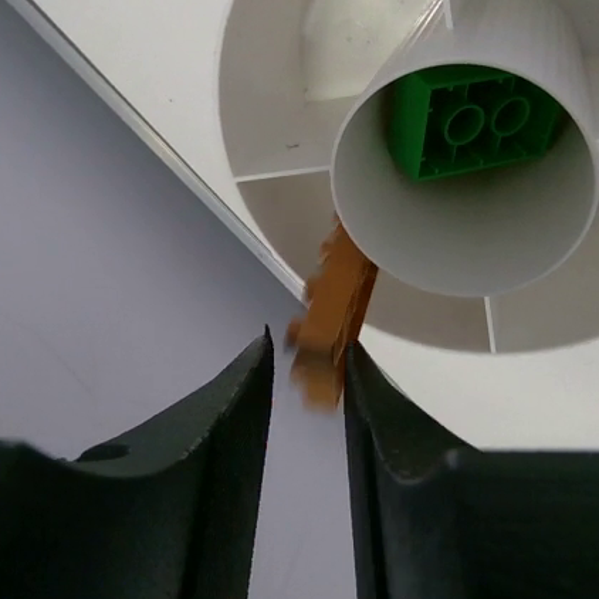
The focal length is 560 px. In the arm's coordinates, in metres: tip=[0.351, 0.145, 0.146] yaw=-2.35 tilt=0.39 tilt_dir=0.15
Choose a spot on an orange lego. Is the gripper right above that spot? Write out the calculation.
Orange lego: pixel (338, 288)
Spot straight below the gripper: (306, 347)
Offset right in the image ≈ 0.005 m
Offset up in the image ≈ 0.011 m
Image right, in the arm's axes = (cos(yaw), sin(yaw)) = (cos(-2.35), sin(-2.35)) = (-0.703, -0.711)
Image up, in the arm's axes = (-sin(yaw), cos(yaw)) = (0.711, -0.703)
Move = offset right × image right + offset up × image up = 0.005 × (-0.703, -0.711) + 0.011 × (0.711, -0.703) = (0.004, -0.011) m
Goal = tip + move = (0.351, 0.145) + (0.004, -0.011) = (0.355, 0.134) m
Length of the move = √(0.004² + (-0.011)²) = 0.012 m
Lined up (within 0.02 m)? 0.012 < 0.02, so yes
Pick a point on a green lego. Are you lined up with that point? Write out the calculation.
Green lego: pixel (462, 118)
Spot straight below the gripper: (306, 347)
Offset right in the image ≈ 0.026 m
Offset up in the image ≈ 0.042 m
Image right, in the arm's axes = (cos(yaw), sin(yaw)) = (cos(-2.35), sin(-2.35)) = (-0.703, -0.711)
Image up, in the arm's axes = (-sin(yaw), cos(yaw)) = (0.711, -0.703)
Move = offset right × image right + offset up × image up = 0.026 × (-0.703, -0.711) + 0.042 × (0.711, -0.703) = (0.012, -0.048) m
Goal = tip + move = (0.351, 0.145) + (0.012, -0.048) = (0.363, 0.097) m
Length of the move = √(0.012² + (-0.048)²) = 0.049 m
Lined up (within 0.02 m)? 0.049 ≥ 0.02, so no
